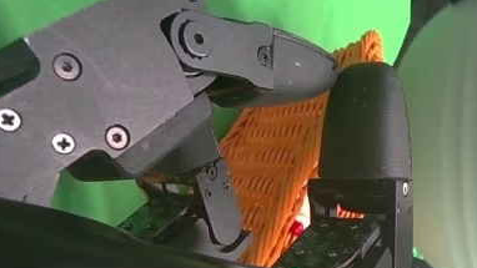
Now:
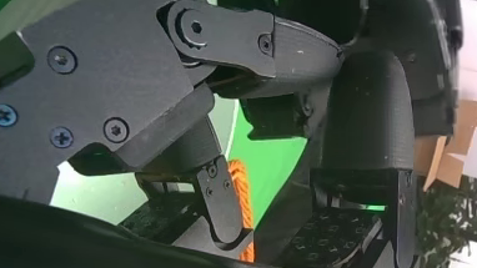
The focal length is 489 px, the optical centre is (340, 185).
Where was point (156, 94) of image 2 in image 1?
moved
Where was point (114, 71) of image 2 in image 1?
moved
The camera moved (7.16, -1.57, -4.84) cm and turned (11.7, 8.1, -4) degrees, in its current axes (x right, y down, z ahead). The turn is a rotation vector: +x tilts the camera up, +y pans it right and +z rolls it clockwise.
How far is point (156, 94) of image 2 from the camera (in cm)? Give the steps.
Same point in image 1: it moved, so can't triangulate
Estimated depth ≈ 10.4 cm
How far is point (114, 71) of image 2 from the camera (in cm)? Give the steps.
Same point in image 1: it moved, so can't triangulate
Estimated depth ≈ 9.6 cm
